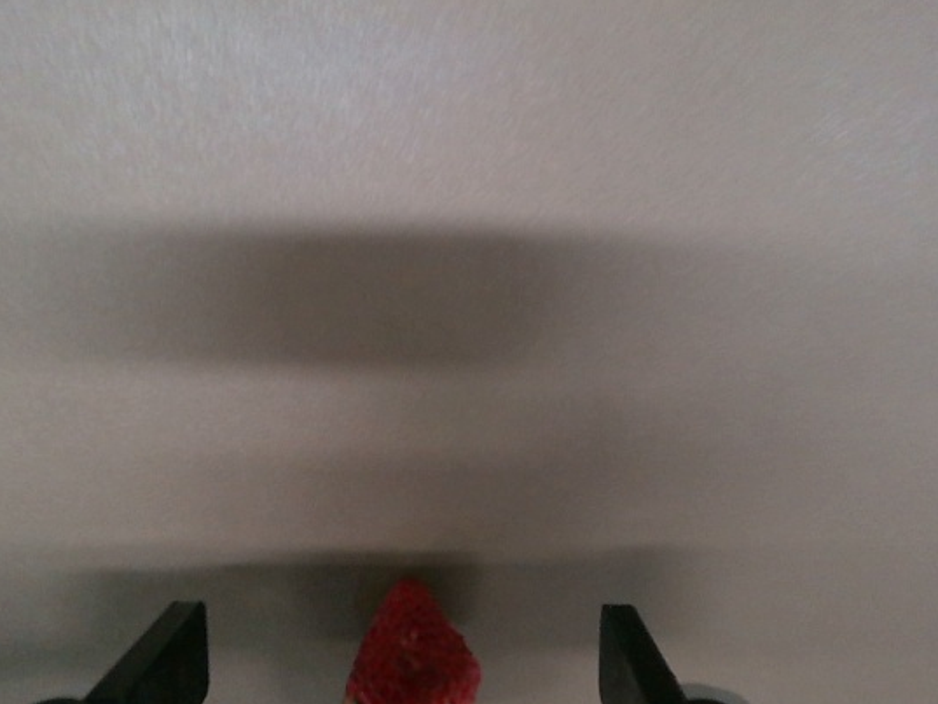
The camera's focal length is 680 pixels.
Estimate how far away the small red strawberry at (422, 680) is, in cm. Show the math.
Physical span ≈ 2.7 cm
Edge pixels: (359, 654), (472, 701)
Span in pixels = √((472 − 359)² + (701 − 654)²) = 122 px
Distance = focal length × physical span / span in pixels = 680 × 2.7 / 122 = 15.0 cm
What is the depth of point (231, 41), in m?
0.132
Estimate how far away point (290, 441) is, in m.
0.155
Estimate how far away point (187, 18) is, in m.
0.130
